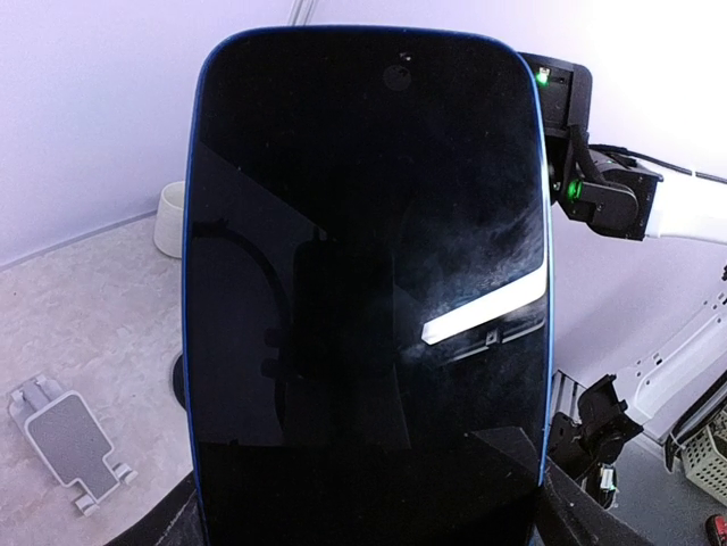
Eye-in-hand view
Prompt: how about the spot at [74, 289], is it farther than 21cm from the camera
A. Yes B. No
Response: A. Yes

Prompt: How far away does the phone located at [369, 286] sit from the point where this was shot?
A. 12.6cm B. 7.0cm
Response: B. 7.0cm

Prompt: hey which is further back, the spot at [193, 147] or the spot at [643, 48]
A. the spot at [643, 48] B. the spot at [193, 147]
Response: A. the spot at [643, 48]

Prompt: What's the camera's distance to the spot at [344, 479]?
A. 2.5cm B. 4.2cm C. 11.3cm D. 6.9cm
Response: D. 6.9cm

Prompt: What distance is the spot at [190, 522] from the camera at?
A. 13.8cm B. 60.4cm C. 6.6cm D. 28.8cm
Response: C. 6.6cm

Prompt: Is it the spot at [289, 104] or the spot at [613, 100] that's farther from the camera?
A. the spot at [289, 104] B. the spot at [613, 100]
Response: B. the spot at [613, 100]

